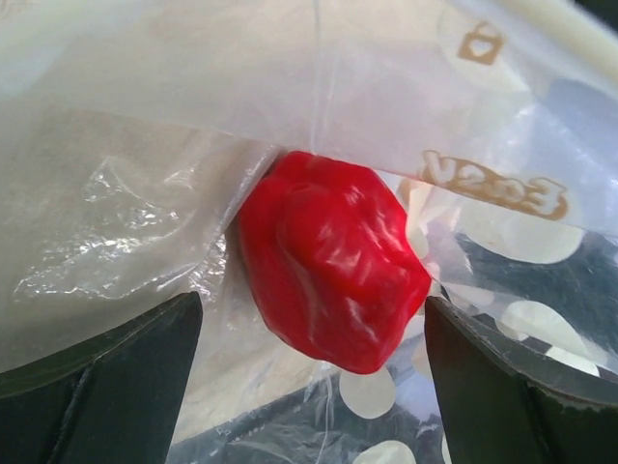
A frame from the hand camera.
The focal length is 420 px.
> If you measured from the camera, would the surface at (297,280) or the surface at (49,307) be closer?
the surface at (49,307)
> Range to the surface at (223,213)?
approximately 160 mm
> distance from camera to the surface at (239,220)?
approximately 157 mm
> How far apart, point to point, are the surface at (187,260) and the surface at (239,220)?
approximately 24 mm
